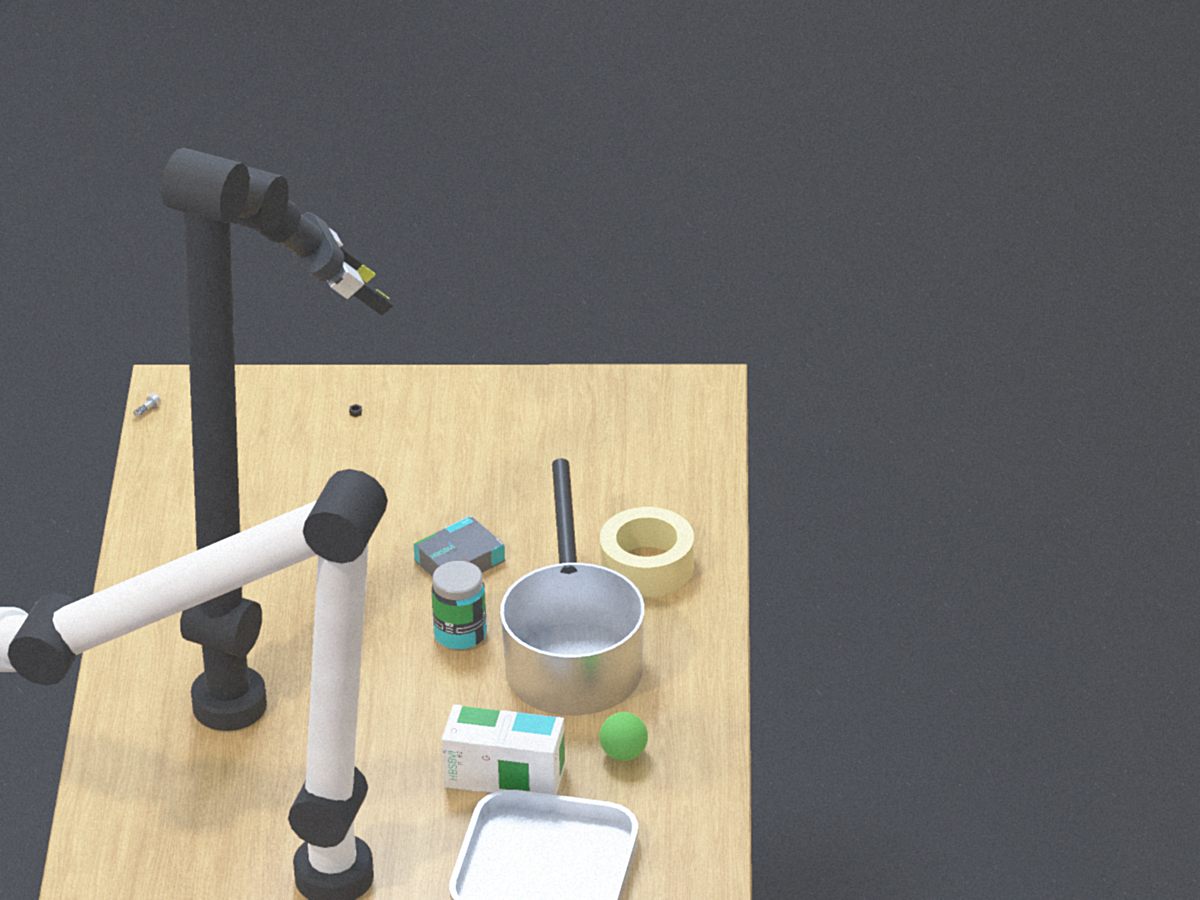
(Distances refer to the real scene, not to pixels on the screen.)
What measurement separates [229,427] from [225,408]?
0.092ft

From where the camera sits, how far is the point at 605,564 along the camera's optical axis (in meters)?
5.157

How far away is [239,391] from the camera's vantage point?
17.992 feet

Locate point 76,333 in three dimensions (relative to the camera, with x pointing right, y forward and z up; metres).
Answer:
(-0.848, 6.831, 0.189)

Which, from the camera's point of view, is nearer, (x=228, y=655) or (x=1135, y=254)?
(x=228, y=655)

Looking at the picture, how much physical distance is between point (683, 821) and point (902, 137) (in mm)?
2605

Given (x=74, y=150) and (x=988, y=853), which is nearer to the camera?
(x=988, y=853)

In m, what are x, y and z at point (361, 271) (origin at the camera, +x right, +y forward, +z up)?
(-0.288, 5.088, 0.215)

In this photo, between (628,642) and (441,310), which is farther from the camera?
(441,310)

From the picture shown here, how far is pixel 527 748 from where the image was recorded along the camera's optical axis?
483.0cm

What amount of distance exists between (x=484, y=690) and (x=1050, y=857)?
1.158 meters

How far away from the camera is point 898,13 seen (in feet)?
24.700

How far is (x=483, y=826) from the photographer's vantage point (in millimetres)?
4836

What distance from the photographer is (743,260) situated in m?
6.955

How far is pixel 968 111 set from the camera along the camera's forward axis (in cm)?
728.3

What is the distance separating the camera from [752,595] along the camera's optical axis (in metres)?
6.294

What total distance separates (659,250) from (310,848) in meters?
2.419
